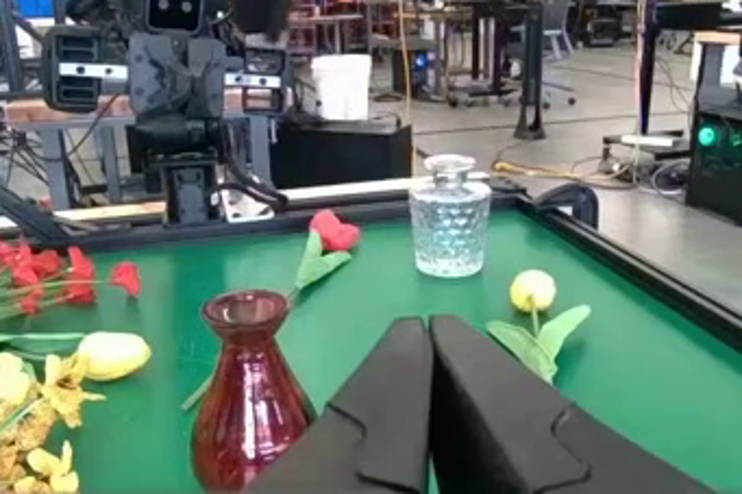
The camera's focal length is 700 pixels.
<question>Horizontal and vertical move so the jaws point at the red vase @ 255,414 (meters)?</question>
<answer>0.054 to the left; 0.144 down</answer>
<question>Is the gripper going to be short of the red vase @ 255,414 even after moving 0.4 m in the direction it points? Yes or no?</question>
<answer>No.</answer>
